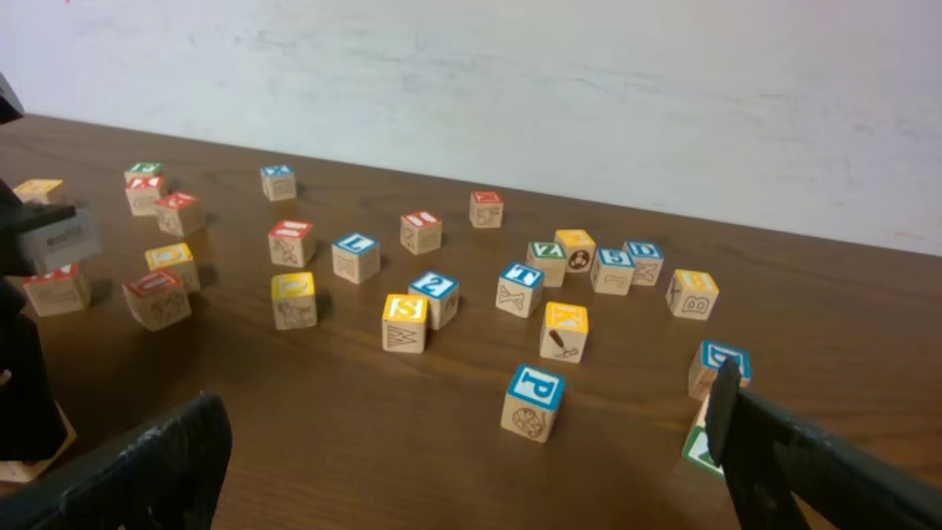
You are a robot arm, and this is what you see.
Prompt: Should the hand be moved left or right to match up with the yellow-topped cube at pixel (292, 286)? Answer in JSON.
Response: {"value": "left"}

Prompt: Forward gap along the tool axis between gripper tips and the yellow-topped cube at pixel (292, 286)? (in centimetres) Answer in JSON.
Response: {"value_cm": 24.2}

